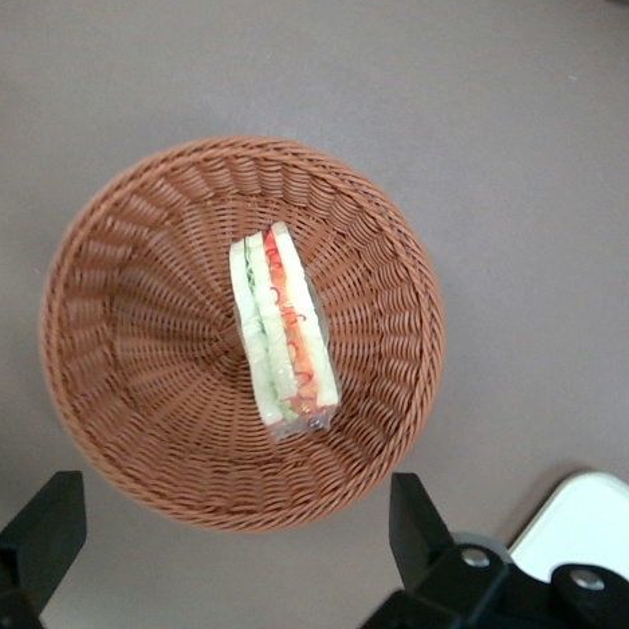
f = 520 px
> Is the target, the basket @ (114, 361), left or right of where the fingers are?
left
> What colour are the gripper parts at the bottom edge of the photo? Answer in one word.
Black
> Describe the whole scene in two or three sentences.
A round, reddish-brown woven basket sits on a plain grey surface, with a sandwich in clear wrapping inside it. Black gripper parts reach in at the bottom left and bottom right. A smooth white object with a rounded corner is partly visible at the lower right.
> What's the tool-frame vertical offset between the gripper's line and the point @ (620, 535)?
7.3in down
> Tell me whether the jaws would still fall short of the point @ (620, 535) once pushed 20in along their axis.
nope
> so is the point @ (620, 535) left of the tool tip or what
nope
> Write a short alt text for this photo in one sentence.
A wrapped sandwich lies in a round wicker basket on a grey surface, seen from above.
